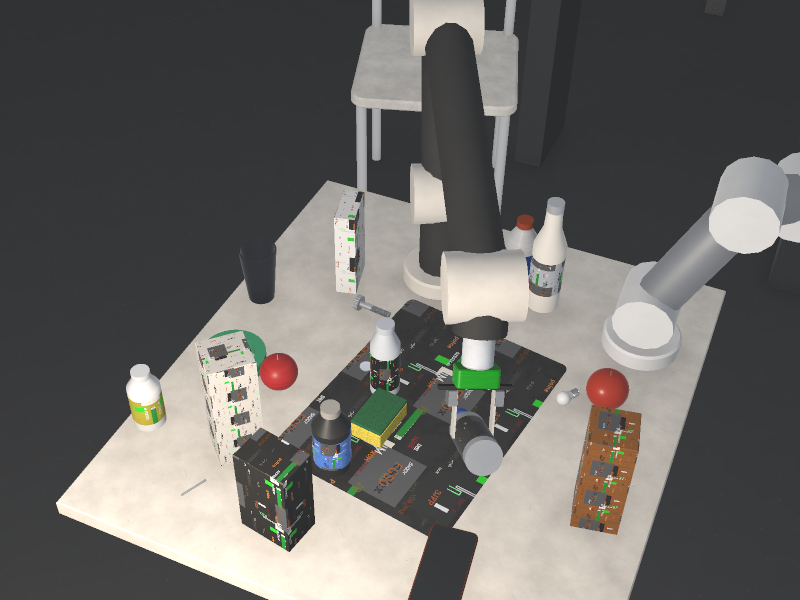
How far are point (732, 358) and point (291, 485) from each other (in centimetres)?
161.9

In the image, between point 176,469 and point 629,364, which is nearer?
point 176,469

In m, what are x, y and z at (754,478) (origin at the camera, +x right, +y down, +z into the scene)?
(0.818, 0.412, 2.435)

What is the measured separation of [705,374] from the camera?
2.678 meters

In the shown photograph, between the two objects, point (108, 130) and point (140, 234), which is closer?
point (140, 234)

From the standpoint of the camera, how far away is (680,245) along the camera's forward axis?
169.6 cm

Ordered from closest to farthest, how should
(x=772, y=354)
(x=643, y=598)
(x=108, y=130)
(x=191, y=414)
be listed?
(x=191, y=414) → (x=643, y=598) → (x=772, y=354) → (x=108, y=130)

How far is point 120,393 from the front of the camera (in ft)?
8.521

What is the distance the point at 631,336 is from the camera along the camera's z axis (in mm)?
1798

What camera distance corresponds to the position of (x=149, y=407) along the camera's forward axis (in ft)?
5.495

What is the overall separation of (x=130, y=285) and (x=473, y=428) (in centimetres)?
160.0

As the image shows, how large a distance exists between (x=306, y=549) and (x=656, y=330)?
26.97 inches

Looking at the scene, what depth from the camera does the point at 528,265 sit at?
1928mm

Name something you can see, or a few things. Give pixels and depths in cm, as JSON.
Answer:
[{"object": "box", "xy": [275, 488], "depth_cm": 145.6}]

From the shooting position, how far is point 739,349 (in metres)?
2.747

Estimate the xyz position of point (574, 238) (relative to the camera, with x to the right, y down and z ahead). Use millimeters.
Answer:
(509, -179, 3077)

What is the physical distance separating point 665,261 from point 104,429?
4.695 feet

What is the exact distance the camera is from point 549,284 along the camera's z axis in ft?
6.193
